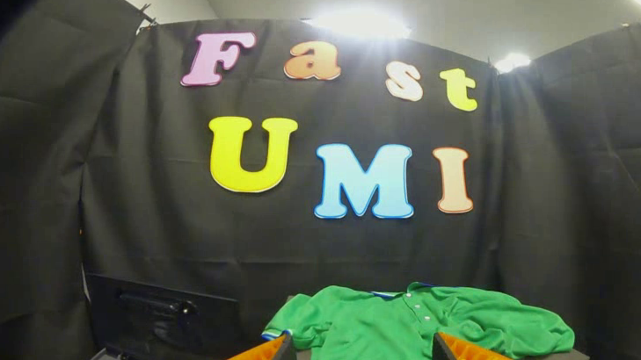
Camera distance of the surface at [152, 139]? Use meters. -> 0.920
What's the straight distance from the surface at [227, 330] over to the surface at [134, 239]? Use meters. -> 0.648
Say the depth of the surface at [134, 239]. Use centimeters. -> 84.0
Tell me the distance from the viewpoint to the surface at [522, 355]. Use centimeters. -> 21.4
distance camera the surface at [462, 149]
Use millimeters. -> 1127
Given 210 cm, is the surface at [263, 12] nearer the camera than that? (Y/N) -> Y
